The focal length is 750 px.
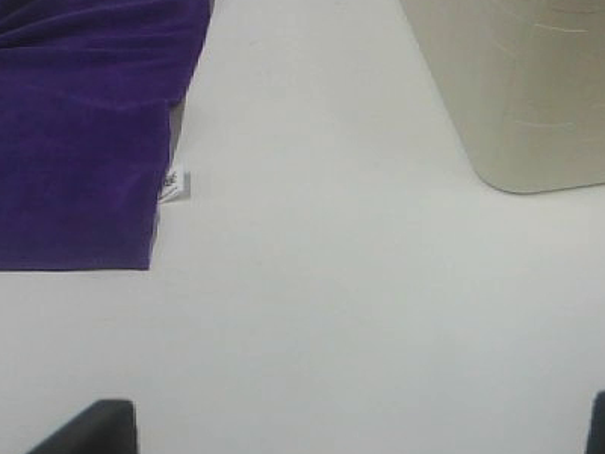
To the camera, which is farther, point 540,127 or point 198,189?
point 198,189

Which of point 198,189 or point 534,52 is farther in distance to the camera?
point 198,189

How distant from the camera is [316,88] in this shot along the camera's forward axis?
560mm

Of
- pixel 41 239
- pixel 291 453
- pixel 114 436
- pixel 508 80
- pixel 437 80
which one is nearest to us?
pixel 114 436

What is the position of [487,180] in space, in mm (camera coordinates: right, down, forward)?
(121, -30, 489)

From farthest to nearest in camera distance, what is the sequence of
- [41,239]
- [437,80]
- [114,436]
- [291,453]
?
[437,80] → [41,239] → [291,453] → [114,436]

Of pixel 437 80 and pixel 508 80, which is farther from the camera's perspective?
pixel 437 80

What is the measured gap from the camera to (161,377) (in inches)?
16.02

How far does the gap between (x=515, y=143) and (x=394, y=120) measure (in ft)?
0.36

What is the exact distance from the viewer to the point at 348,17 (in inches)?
24.37

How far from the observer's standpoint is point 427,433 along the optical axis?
37.7 cm

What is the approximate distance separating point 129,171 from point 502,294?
252 millimetres

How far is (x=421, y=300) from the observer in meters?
0.43

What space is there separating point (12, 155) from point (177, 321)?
0.18 m

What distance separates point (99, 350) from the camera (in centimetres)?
42.0

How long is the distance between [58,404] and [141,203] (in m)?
0.14

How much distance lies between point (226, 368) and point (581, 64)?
0.25 meters

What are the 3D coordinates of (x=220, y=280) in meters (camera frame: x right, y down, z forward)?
(-0.048, 0.032, 0.448)

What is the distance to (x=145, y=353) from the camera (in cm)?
41.7

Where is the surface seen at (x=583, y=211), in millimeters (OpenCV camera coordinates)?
(178, -10, 472)

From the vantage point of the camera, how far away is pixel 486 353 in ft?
1.33

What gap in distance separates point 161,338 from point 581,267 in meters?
0.25

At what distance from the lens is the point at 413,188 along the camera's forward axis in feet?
1.61
